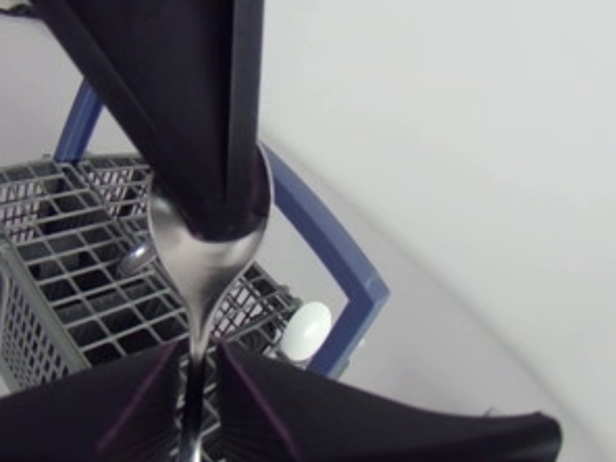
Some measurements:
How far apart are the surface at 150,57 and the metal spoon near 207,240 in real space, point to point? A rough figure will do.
0.04 m
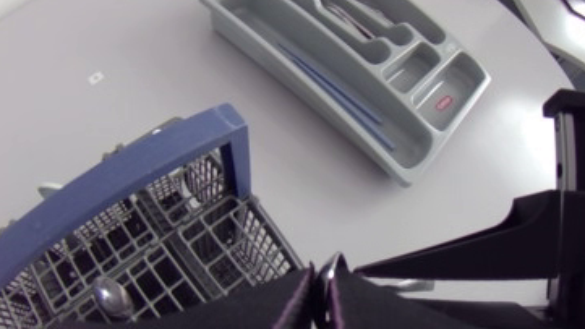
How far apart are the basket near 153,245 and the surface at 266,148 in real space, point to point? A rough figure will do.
0.21 m
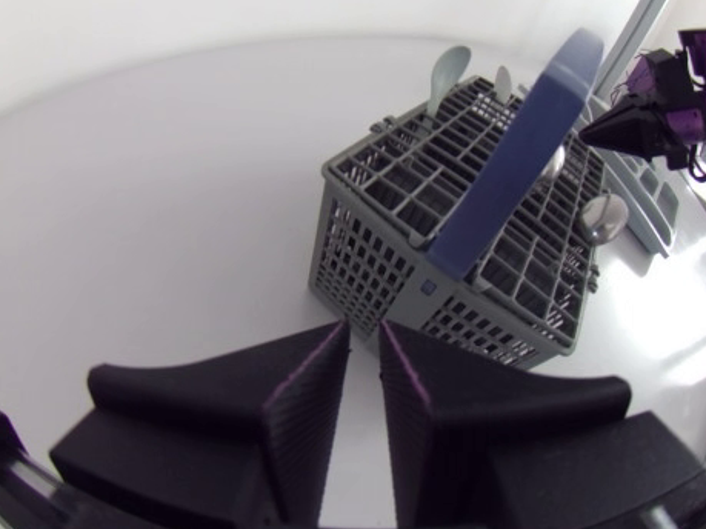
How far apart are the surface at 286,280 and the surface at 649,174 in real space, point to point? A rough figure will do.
0.67 m
